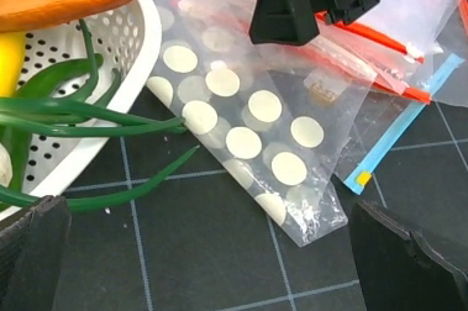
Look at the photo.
The lateral shift required before the jaws line up with the white basket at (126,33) is 6.6 cm to the left.
Depth-wise, along the approach, the white basket lies in front of the fingers by 22.7 cm.
